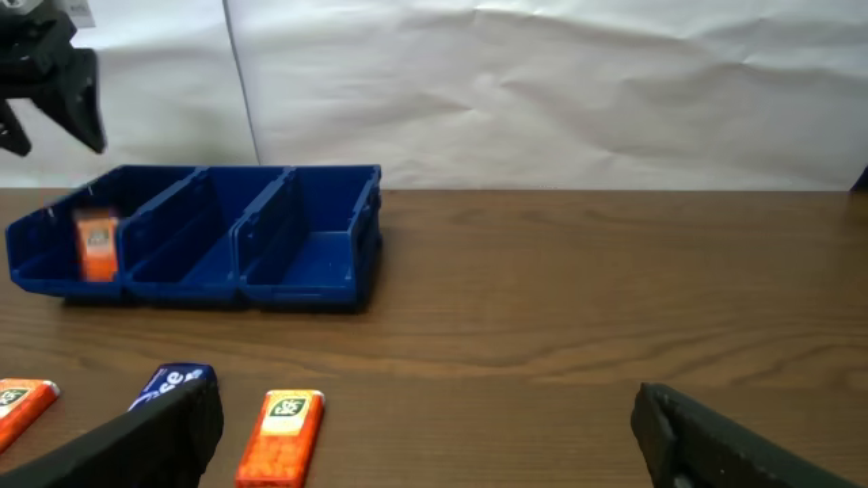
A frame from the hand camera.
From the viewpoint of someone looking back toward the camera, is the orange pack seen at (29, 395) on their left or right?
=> Right
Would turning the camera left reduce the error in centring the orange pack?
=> Yes
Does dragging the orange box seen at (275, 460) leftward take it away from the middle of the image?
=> Yes
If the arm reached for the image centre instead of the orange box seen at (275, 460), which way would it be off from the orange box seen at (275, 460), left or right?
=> Right
